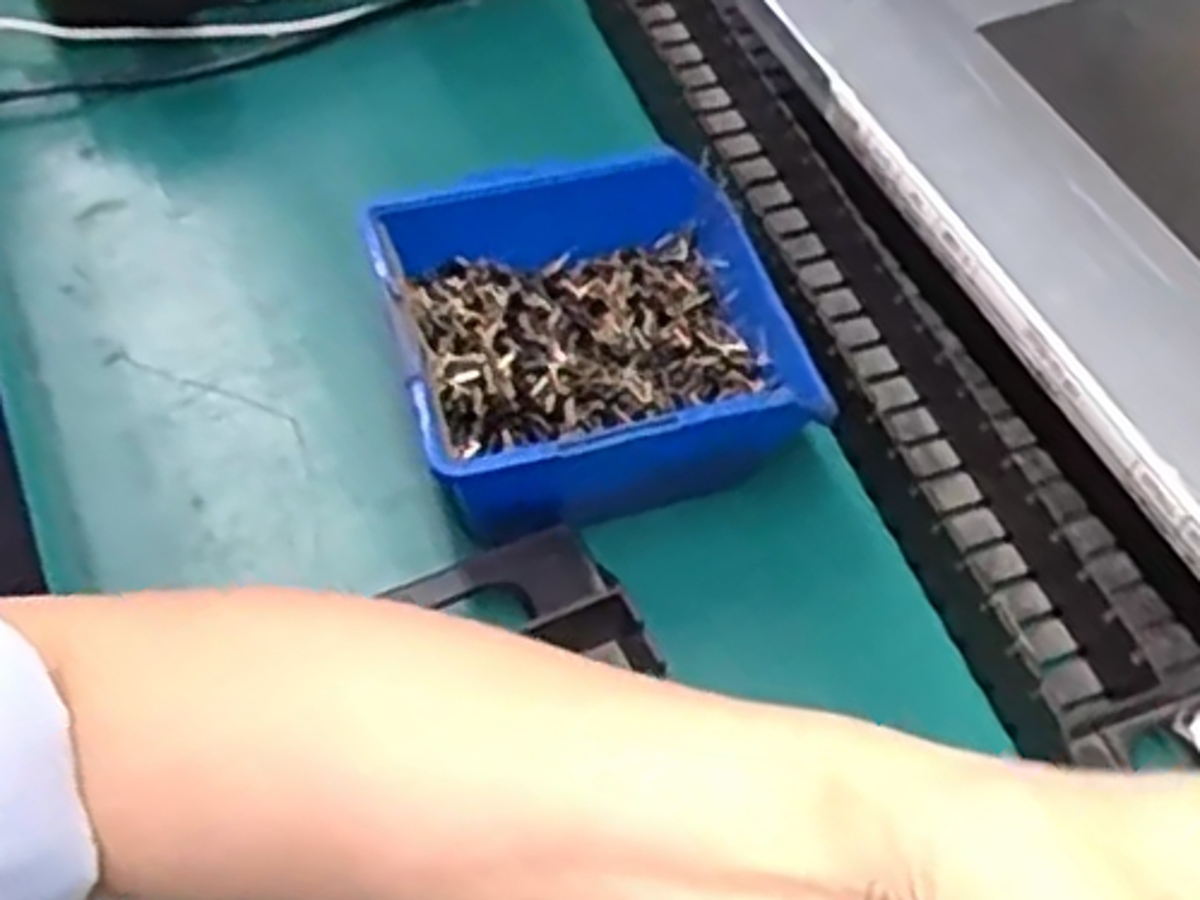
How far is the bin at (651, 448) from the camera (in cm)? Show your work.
Edge pixels: (406, 394), (778, 294)
Actual size: about 12.9 cm
Size in the image = sqrt((778 - 406)^2 + (394 - 294)^2) = 385 px
Focal length: about 1370 px
Distance from the camera = focal length * actual size / size in the image = 1370 * 12.9 / 385 = 45.9 cm
